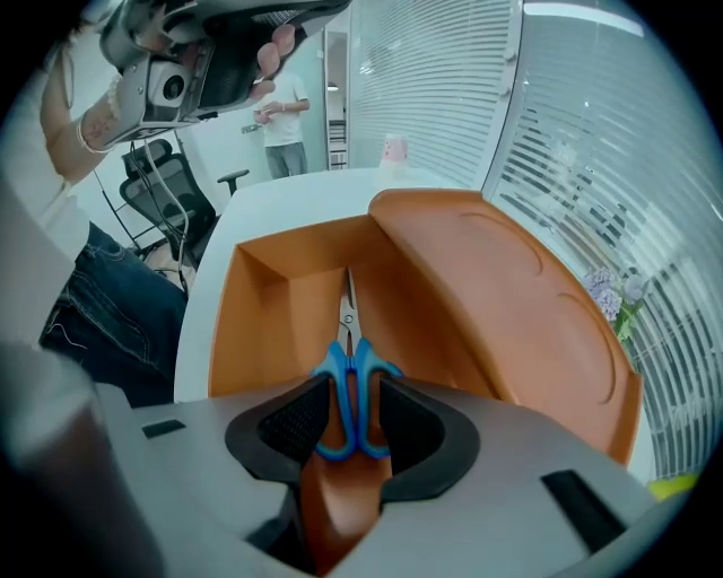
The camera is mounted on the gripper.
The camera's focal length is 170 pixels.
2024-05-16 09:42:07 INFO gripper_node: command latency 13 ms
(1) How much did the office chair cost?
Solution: I can't tell the chair's price from the photo.
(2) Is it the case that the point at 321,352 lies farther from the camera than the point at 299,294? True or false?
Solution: False.
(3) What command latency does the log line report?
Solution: The log line reports a command latency of 13 ms.
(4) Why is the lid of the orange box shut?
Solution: The lid isn't shut; the orange box is open.
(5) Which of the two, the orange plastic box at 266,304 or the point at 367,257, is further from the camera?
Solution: The farther one is the point at 367,257.
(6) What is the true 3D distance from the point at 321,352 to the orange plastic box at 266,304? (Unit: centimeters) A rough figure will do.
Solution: Estimated: 7 cm.
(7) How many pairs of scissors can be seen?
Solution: There is one pair of scissors.
